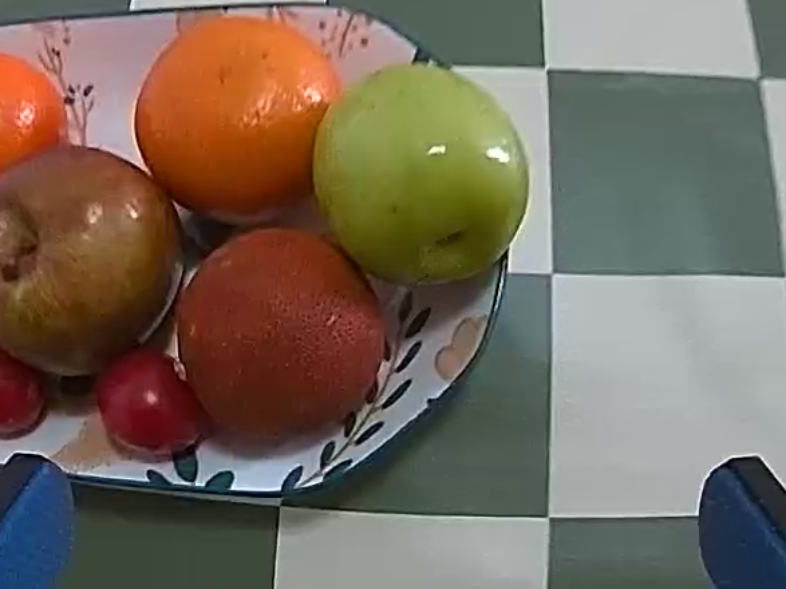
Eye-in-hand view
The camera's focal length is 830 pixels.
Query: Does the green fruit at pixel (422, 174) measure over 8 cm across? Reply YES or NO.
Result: NO.
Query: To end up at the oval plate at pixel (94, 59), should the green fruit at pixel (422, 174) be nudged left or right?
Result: left
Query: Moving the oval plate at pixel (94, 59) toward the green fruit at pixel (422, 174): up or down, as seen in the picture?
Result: down
